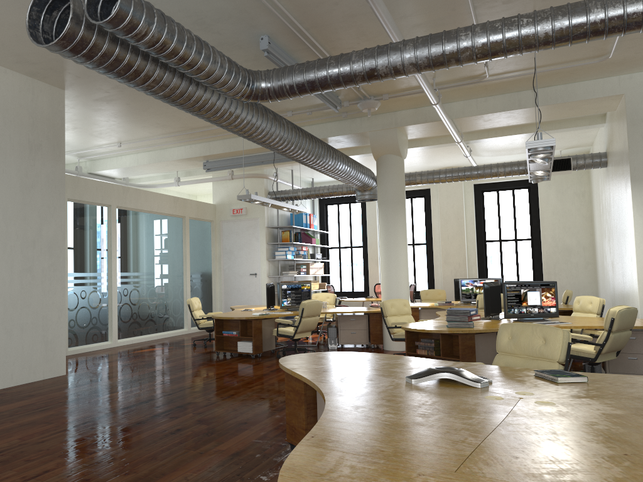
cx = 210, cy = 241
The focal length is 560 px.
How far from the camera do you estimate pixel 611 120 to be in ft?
33.2

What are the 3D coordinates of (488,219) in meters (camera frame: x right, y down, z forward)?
(11.16, -0.87, 22.35)

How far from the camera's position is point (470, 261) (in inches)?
624

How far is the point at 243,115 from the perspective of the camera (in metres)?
6.95

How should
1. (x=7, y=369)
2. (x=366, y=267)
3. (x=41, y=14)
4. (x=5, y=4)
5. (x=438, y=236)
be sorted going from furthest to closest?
(x=366, y=267)
(x=438, y=236)
(x=7, y=369)
(x=5, y=4)
(x=41, y=14)

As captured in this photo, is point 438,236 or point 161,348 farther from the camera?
point 438,236

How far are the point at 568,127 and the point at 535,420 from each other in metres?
10.7

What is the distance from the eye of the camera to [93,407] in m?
6.34

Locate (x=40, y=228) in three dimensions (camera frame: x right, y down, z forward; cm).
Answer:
(-251, -18, 823)

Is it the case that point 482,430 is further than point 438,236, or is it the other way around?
point 438,236

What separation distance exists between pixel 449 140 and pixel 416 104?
292cm

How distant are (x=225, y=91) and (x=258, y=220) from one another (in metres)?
9.57

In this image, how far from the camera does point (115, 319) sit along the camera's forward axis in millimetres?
11918

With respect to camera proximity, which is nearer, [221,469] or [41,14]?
[221,469]

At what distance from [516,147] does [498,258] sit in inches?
392

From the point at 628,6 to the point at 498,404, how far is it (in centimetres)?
356

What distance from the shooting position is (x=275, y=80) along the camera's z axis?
235 inches

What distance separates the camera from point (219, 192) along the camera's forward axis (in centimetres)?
1587

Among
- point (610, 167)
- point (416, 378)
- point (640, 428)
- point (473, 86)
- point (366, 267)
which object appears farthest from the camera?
point (366, 267)

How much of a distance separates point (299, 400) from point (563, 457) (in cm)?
246

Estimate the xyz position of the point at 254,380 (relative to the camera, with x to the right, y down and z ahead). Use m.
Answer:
(0.62, 1.94, 7.74)

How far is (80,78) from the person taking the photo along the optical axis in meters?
8.28

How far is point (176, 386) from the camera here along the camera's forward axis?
744 centimetres
